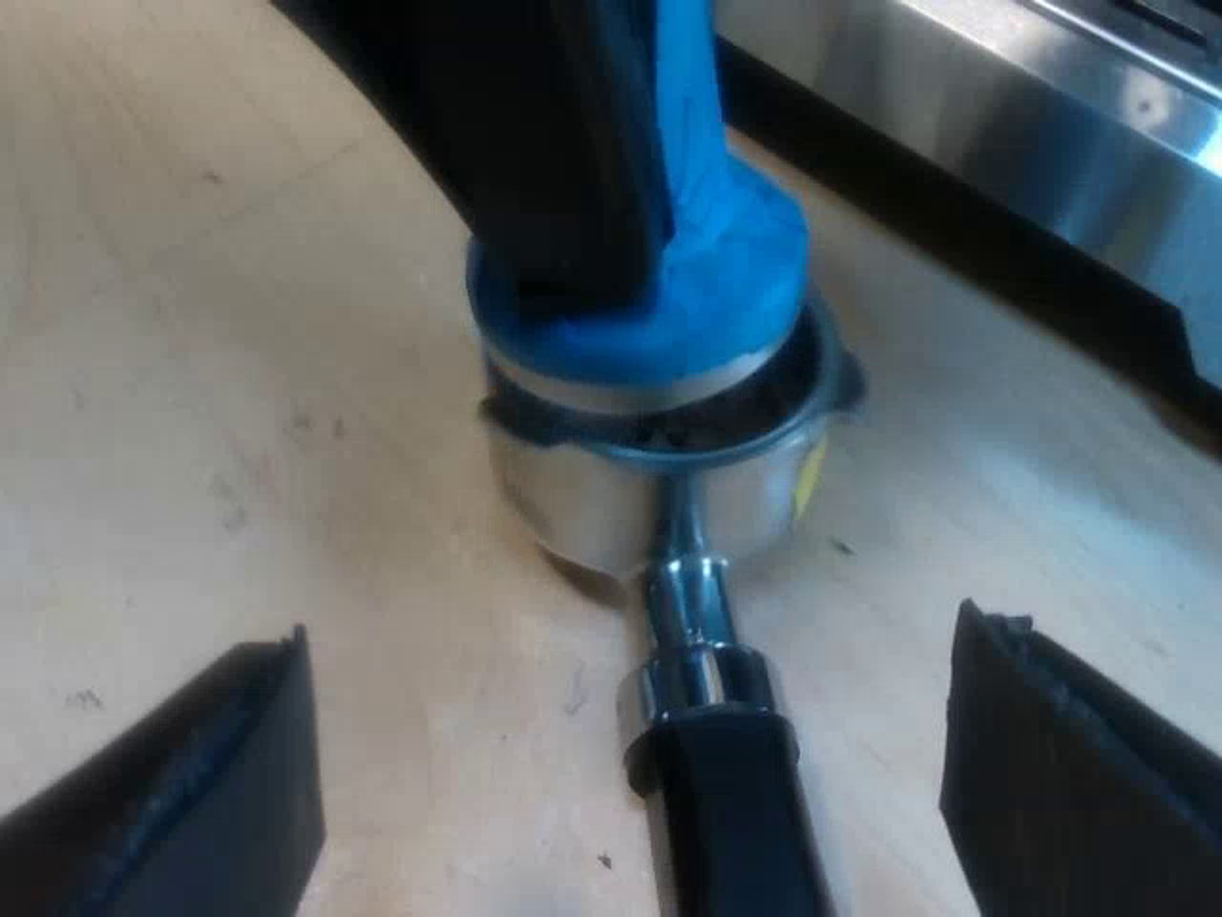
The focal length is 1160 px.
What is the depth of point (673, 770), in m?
0.17
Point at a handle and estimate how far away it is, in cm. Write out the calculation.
Location: (715, 772)
Edges: (669, 834), (804, 804)
Apparent span = √((804 - 669)² + (834 - 804)²) = 138 px
Physical span ≈ 2.0 cm
Depth = focal length × physical span / apparent span = 1160 × 2.0 / 138 = 16.8 cm
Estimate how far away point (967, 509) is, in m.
0.23
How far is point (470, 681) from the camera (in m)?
0.20
